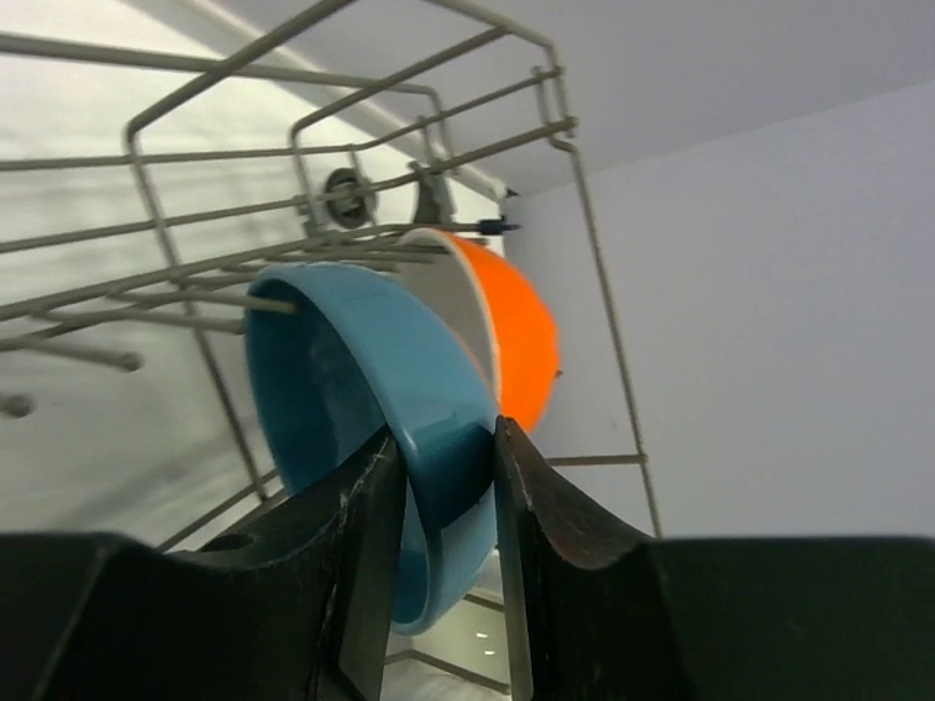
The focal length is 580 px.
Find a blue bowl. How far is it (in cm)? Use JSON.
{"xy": [365, 358], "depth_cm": 12.7}
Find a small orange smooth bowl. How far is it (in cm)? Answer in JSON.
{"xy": [485, 300], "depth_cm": 22.8}
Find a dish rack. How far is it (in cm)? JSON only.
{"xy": [127, 298], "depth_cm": 23.6}
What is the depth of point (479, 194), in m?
0.548
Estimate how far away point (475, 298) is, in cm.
23.3
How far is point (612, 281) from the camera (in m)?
0.580
